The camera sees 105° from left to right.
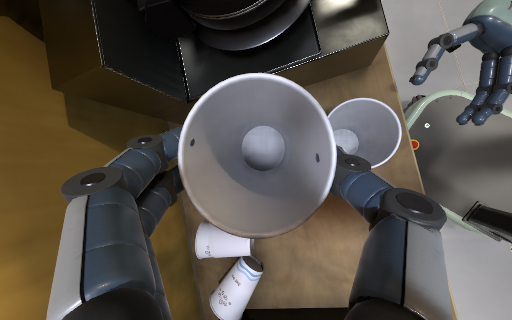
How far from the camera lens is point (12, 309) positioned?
0.214m

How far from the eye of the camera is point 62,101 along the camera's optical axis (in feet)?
0.996

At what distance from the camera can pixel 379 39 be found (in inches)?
11.46

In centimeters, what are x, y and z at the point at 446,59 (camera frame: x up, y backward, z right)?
(53.5, -105.0, 101.3)

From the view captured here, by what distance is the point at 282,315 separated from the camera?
414 mm

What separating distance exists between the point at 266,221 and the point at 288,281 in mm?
389

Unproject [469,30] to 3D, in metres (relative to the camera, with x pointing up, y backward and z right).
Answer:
(0.181, -0.275, 0.298)

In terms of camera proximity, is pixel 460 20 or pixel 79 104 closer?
pixel 79 104

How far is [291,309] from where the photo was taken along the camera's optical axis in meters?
0.426

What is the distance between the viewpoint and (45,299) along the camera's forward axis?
24.0cm

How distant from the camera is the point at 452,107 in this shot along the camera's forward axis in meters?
0.831

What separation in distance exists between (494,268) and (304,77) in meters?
1.453

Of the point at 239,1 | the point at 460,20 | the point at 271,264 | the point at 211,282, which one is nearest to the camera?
the point at 239,1

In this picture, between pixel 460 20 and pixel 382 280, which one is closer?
pixel 382 280

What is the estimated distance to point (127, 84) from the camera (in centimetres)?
26.9

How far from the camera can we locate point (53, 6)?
0.245 m

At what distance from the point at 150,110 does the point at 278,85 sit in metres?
0.336

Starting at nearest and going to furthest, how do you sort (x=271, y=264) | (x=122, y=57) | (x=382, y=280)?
(x=382, y=280) → (x=122, y=57) → (x=271, y=264)

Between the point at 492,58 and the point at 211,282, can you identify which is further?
the point at 211,282

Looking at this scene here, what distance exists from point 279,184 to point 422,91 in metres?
1.322

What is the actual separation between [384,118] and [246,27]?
0.237m

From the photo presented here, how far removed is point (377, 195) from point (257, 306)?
490 millimetres

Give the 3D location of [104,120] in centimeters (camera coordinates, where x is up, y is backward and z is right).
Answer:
(7.2, -36.1, -27.7)
